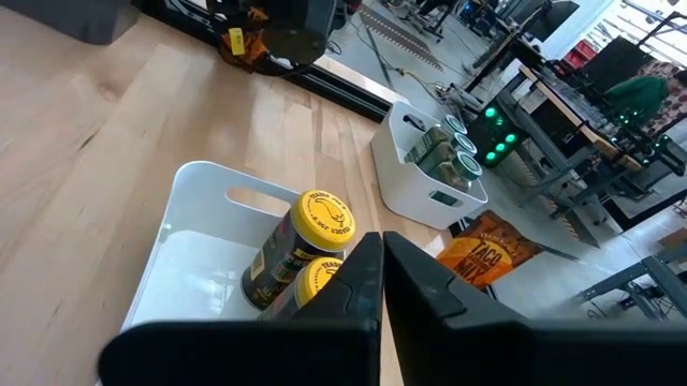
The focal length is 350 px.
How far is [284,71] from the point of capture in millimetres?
588

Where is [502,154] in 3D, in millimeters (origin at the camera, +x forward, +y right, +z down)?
(3392, 1568, -351)

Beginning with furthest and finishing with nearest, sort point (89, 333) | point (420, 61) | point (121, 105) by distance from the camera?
point (420, 61) > point (121, 105) > point (89, 333)

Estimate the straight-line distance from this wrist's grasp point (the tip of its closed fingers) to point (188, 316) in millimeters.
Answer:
213

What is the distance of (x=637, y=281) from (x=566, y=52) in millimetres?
2264

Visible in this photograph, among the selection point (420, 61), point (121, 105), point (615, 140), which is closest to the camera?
point (121, 105)

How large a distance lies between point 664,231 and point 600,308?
5.516 feet

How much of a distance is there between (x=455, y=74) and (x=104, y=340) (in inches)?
202.85

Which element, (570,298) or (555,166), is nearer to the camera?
(570,298)

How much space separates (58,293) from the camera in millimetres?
231

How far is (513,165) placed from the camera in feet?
11.879

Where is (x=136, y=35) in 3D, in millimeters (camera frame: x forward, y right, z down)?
(461, -274, -207)

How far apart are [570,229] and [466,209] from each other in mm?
3724

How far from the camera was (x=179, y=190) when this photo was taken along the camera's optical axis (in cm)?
26.2

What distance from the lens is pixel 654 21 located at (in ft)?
11.521

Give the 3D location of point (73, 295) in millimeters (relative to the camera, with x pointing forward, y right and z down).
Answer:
(234, -183, 71)

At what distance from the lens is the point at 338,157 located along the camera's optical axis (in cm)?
52.7

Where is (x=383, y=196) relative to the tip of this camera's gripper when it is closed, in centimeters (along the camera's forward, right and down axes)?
(40.0, 5.0, -1.0)

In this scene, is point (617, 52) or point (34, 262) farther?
point (617, 52)

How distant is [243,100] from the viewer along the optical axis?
49.3cm

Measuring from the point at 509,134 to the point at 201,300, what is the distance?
3.489m

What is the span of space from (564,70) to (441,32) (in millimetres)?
2240

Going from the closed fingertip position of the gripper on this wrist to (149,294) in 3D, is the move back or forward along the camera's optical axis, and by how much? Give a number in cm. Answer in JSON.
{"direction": "forward", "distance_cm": 14.9}

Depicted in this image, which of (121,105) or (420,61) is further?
(420,61)

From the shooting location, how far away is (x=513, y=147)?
3348 mm

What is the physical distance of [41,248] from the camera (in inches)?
9.55

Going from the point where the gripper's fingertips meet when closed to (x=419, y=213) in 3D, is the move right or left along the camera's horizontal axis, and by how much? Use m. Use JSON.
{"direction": "right", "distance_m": 0.100}
